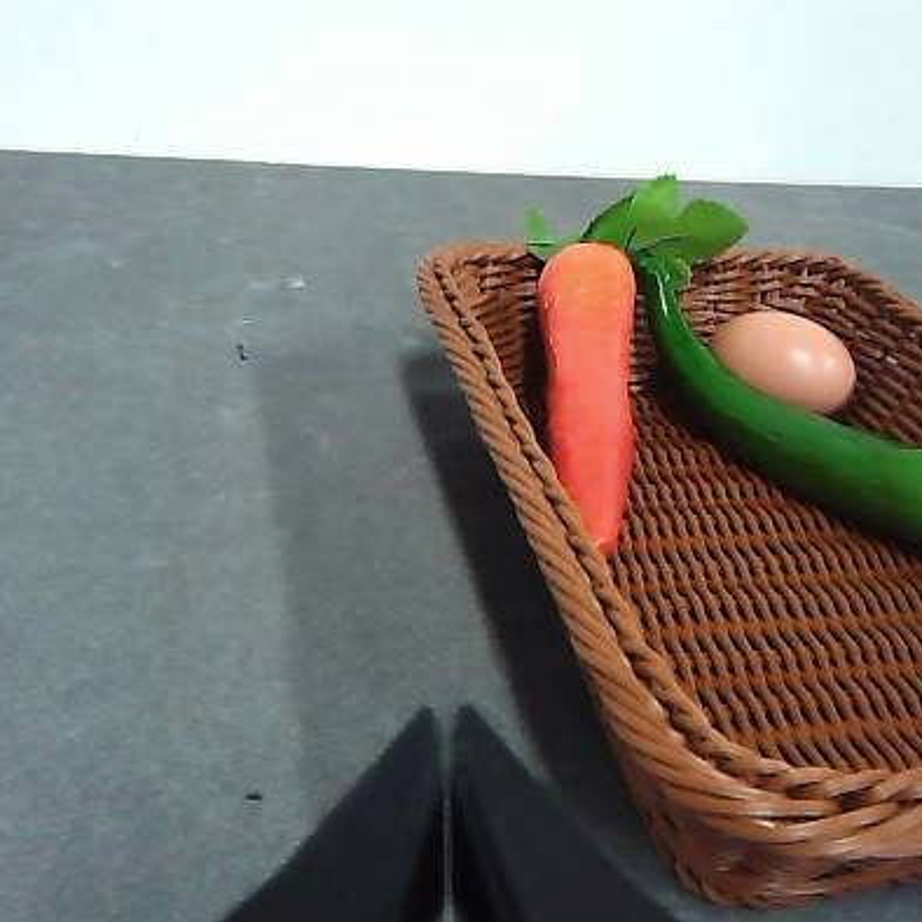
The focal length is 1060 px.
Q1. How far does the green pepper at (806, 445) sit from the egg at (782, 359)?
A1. 51 mm

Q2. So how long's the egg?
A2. 56 mm

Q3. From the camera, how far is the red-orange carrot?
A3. 369 mm

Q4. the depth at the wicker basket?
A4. 322 mm

